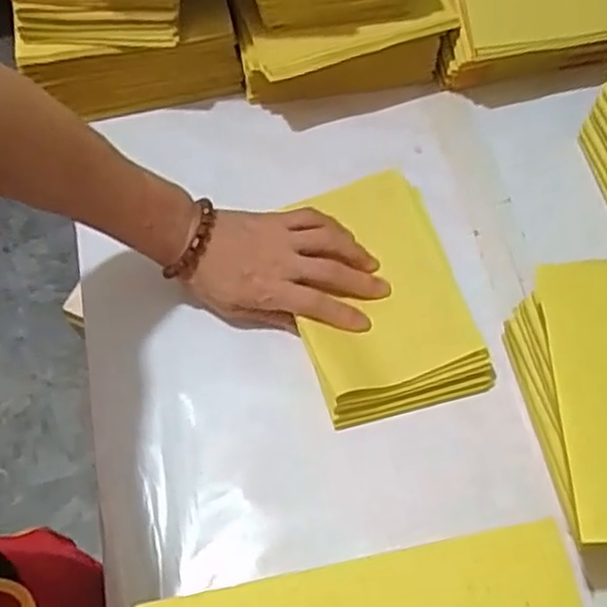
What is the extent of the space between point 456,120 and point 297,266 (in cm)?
23.3

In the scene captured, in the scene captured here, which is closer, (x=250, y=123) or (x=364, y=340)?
(x=364, y=340)

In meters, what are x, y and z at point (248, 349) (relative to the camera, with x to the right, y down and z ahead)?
(-0.039, 0.034, 0.526)

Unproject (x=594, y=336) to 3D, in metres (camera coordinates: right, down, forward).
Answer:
(0.175, 0.020, 0.420)

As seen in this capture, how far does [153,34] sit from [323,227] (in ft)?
0.676

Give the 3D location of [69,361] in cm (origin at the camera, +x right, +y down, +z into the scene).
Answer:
(-46.8, 11.9, 147.8)

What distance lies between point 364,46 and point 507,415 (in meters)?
0.310

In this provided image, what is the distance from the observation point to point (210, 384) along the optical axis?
515 mm

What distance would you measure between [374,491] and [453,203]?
0.794 feet

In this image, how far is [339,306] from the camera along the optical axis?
0.497m

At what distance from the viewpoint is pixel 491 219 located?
0.577 m

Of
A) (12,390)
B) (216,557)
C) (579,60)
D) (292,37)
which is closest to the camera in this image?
(216,557)

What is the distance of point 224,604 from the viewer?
36.5cm

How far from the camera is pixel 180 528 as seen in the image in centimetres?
47.3

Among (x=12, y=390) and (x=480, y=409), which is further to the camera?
(x=12, y=390)

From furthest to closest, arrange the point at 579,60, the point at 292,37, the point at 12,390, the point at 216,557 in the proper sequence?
the point at 12,390 > the point at 579,60 > the point at 292,37 > the point at 216,557

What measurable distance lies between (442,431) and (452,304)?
9.0cm

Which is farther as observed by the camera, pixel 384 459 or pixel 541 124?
pixel 541 124

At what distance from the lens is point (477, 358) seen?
485 millimetres

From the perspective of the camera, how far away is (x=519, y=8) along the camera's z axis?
61.3cm

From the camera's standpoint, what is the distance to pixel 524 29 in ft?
2.038

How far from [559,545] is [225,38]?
444 millimetres

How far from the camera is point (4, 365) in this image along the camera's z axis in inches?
59.21
